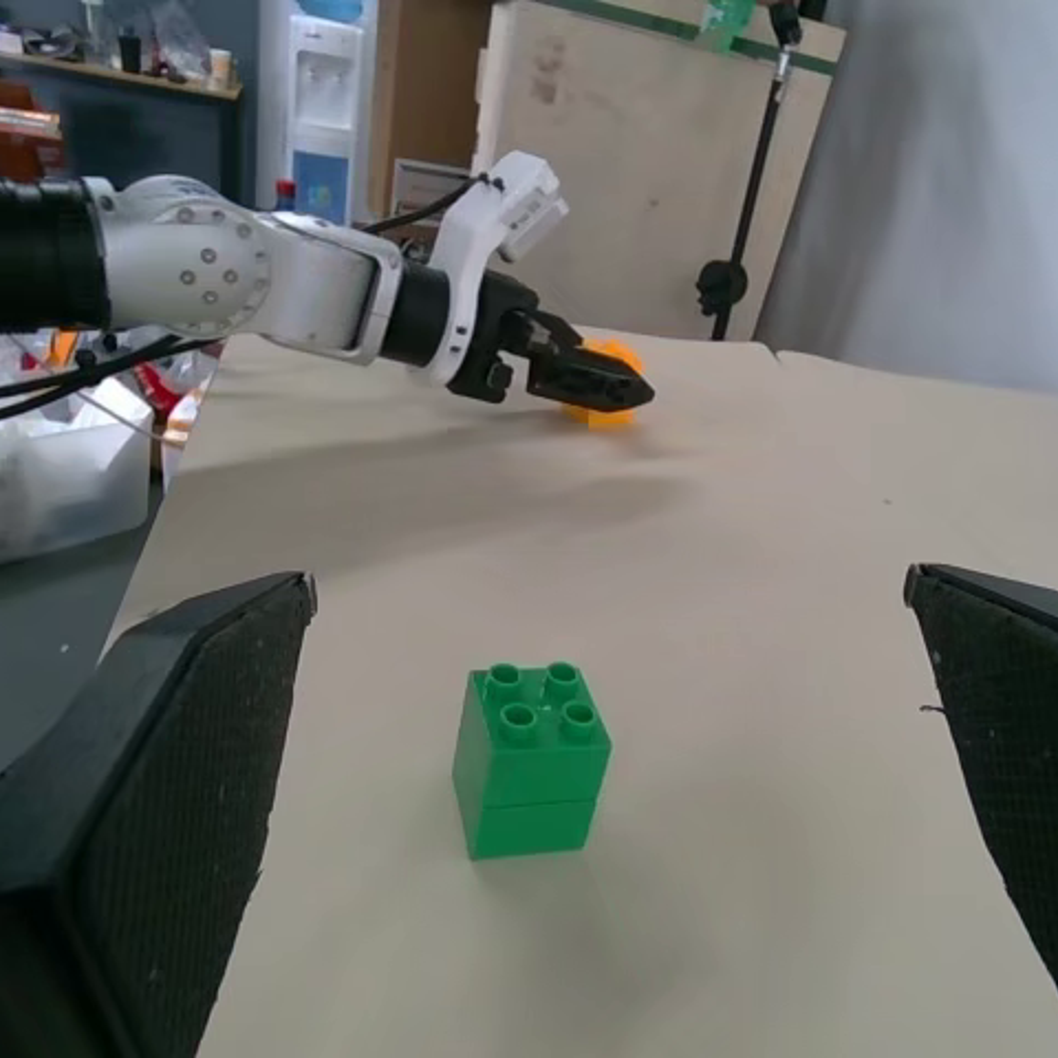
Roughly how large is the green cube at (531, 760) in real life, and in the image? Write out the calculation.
Real size: about 5.0 cm
Edges: (529, 669), (535, 854)
Apparent size = sqrt((535 - 529)^2 + (854 - 669)^2) = 185 px
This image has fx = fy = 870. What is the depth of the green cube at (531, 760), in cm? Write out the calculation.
Distance = focal length * real size / apparent size = 870 * 5.0 / 185 = 23.5 cm
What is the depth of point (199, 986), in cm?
7.0
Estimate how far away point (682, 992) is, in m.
0.207
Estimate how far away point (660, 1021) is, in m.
0.200
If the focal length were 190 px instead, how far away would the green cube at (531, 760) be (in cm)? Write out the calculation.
Distance = focal length * real size / apparent size = 190 * 5.0 / 185 = 5.1 cm
